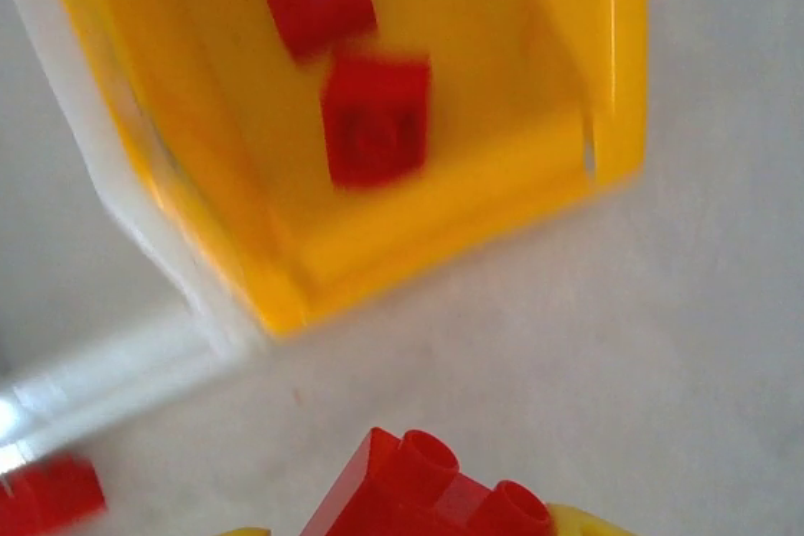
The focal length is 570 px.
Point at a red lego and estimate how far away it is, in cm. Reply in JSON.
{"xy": [375, 98], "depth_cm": 17.1}
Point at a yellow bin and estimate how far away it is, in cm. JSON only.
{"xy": [539, 69], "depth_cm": 17.1}
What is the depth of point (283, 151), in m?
0.199
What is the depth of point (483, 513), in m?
0.083
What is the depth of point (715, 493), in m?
0.186
